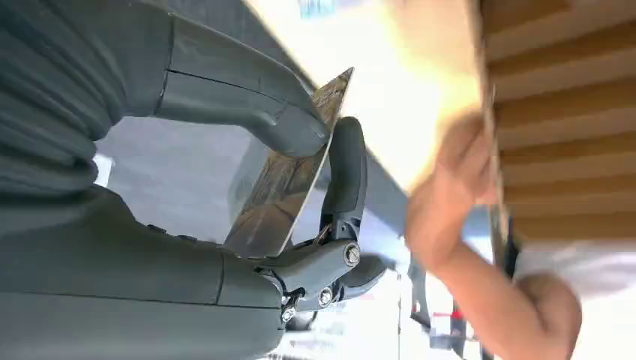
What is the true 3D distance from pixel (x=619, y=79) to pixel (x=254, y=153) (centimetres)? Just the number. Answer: 132
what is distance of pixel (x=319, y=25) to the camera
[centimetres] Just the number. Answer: 24
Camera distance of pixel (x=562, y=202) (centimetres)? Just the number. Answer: 18
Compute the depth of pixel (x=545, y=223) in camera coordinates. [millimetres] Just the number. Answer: 201
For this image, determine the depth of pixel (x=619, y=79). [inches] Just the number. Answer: 6
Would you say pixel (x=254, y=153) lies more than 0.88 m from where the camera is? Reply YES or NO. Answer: YES
